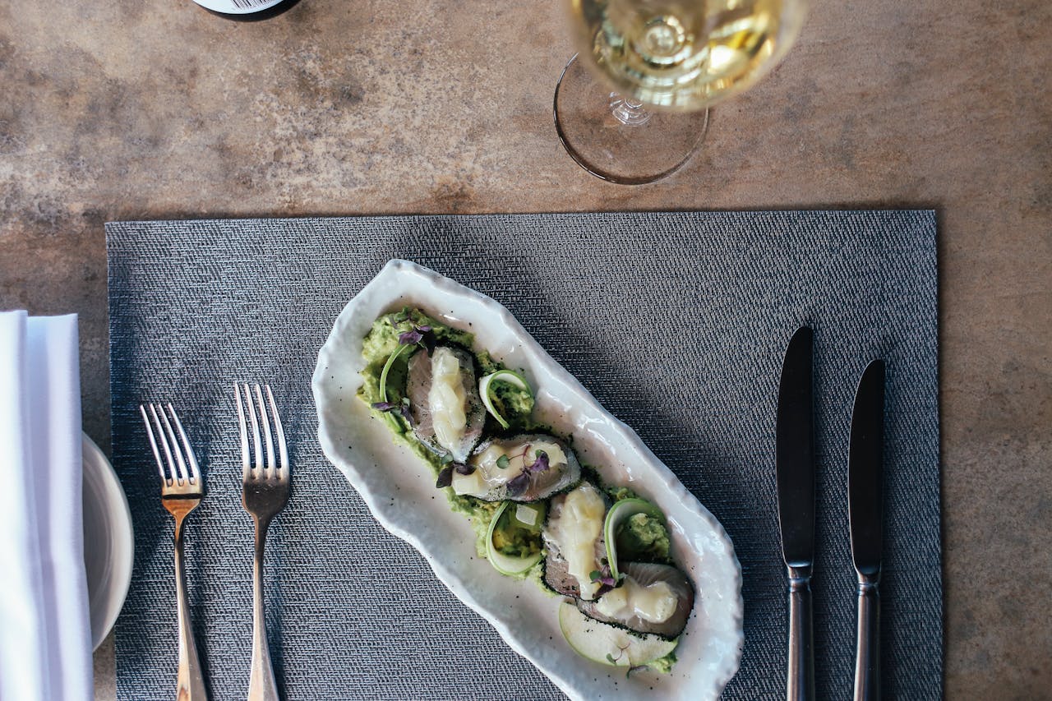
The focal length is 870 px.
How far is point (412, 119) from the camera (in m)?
0.49
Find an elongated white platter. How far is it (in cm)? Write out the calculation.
Pixel: (454, 535)
Edges: (338, 320), (726, 683)
Span in pixels = sqrt((726 - 338)^2 + (683 - 320)^2) = 531 px
True span ≈ 28.0 cm
Distance = focal length * true span / span in pixels = 870 * 28.0 / 531 = 45.9 cm
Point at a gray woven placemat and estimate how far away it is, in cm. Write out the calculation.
Pixel: (618, 338)
Edges: (119, 464), (934, 394)
Span in pixels = sqrt((934 - 119)^2 + (464 - 394)^2) = 818 px
True span ≈ 45.8 cm
Distance = focal length * true span / span in pixels = 870 * 45.8 / 818 = 48.7 cm
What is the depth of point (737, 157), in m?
0.49
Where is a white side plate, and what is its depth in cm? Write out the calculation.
Pixel: (104, 541)
Edges: (85, 434), (104, 638)
Span in pixels = sqrt((104 - 85)^2 + (638 - 434)^2) = 205 px
True span ≈ 10.9 cm
Distance = focal length * true span / span in pixels = 870 * 10.9 / 205 = 46.3 cm
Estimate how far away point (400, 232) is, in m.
0.49
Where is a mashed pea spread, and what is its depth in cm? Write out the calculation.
Pixel: (519, 463)
Edges: (374, 325), (673, 662)
Span in pixels = sqrt((673 - 374)^2 + (662 - 325)^2) = 451 px
True span ≈ 23.5 cm
Distance = focal length * true span / span in pixels = 870 * 23.5 / 451 = 45.3 cm
